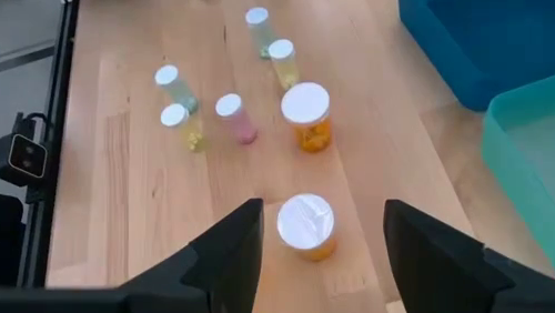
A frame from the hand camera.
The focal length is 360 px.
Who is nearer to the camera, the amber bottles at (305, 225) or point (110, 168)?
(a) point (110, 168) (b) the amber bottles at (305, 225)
b
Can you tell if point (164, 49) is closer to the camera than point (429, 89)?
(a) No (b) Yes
a
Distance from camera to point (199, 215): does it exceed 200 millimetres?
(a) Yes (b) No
a
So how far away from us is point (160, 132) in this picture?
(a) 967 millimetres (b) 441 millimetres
b
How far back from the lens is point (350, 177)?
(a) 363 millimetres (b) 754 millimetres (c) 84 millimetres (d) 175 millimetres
a
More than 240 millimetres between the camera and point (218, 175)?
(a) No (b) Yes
b
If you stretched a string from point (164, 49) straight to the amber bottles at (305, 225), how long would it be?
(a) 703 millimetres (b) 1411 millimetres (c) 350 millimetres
c
